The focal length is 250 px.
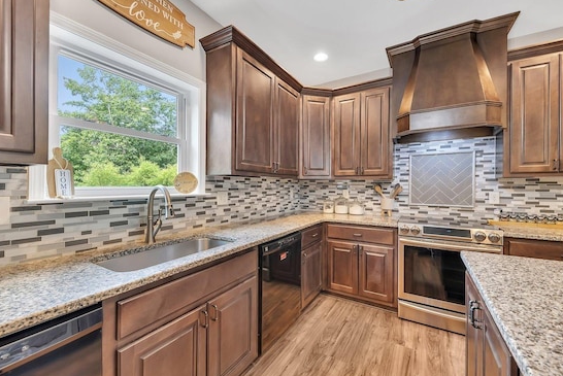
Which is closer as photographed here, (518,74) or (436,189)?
(518,74)

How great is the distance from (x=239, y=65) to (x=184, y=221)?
4.54 feet

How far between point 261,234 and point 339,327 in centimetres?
121

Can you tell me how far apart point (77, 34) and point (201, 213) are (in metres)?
1.41

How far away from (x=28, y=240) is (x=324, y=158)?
2.70 meters

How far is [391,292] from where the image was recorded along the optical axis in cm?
253

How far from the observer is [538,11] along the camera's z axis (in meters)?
2.02

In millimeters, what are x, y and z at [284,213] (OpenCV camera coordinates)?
(42, 342, 3393)

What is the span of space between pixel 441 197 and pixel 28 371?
3313mm

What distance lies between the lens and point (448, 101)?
2.14 meters

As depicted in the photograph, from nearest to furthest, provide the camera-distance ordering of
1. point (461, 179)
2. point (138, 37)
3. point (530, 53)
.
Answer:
point (138, 37)
point (530, 53)
point (461, 179)

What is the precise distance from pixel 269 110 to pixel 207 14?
98 centimetres

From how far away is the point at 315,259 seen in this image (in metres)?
2.71

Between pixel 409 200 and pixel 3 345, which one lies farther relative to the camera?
pixel 409 200

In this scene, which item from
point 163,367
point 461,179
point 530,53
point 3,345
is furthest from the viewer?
point 461,179

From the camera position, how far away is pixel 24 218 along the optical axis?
4.10ft

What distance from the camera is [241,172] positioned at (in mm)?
2155

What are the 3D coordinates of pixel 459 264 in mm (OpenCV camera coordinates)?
(1579, 672, 2191)

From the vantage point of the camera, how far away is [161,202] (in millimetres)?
1849

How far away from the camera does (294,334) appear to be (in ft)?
7.31

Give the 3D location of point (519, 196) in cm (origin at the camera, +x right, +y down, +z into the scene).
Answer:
(239, 8, 245)

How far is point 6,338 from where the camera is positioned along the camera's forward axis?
0.74 metres
